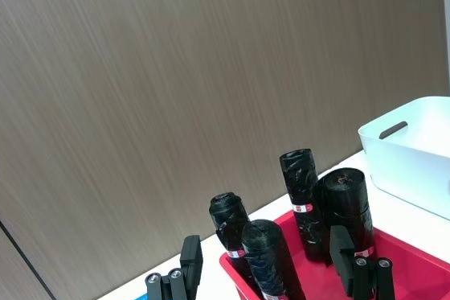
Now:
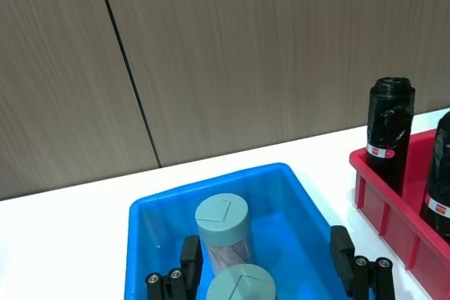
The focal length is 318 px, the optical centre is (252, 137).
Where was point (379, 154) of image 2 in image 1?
[234, 255]
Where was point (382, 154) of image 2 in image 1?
[236, 255]
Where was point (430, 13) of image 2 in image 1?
[269, 113]
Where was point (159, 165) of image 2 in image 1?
out of view
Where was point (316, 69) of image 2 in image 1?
[191, 182]
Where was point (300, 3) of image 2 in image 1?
[158, 137]
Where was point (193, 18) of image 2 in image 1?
[65, 176]
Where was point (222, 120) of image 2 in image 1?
[118, 251]
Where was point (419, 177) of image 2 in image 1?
hidden
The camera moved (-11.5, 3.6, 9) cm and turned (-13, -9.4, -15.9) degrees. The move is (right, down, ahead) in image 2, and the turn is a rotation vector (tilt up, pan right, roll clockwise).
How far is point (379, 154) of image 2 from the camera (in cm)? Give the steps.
Match in image 1: (234, 255)
Lens distortion: small
Corrected for the turn = (234, 255) rotated by (13, 9.4, 15.9) degrees = (265, 177)
Shift in x = 265 − 379 = -114 px
Pixels from centre = 265 − 252 = 13 px
Depth = (focal length × move right − pixels from centre × move ahead) / shift = (318 × (-11.5) − 13 × 9) / (-114) = (-3657 − 117) / (-114) = -3774 / (-114) = 33.1 cm
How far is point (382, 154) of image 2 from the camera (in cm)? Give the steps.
Match in image 1: (236, 255)
Lens distortion: small
Corrected for the turn = (236, 255) rotated by (13, 9.4, 15.9) degrees = (267, 177)
Shift in x = 267 − 382 = -115 px
Pixels from centre = 267 − 252 = 15 px
Depth = (focal length × move right − pixels from centre × move ahead) / shift = (318 × (-11.5) − 15 × 9) / (-115) = (-3657 − 135) / (-115) = -3792 / (-115) = 33.0 cm
